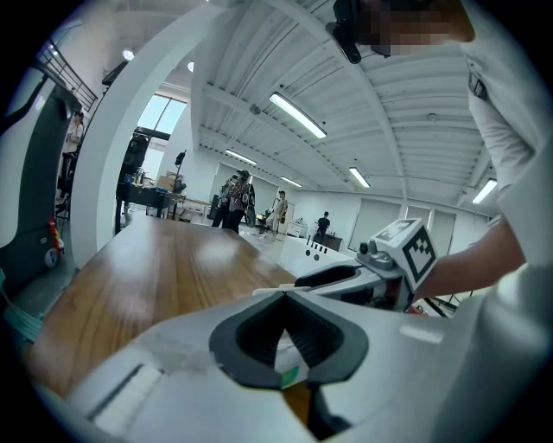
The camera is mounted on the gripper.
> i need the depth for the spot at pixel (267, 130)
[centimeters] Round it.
Estimated at 283 centimeters.
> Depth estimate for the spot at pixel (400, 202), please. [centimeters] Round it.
The camera is 337 centimeters from the spot at pixel (400, 202).
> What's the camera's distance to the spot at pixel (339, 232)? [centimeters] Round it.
Approximately 451 centimeters.
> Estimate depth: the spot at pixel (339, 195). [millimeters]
Its depth is about 4650 millimeters.
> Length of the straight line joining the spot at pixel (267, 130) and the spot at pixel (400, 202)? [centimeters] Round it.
Close to 461 centimeters.
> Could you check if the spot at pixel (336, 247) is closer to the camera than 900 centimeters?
Yes.
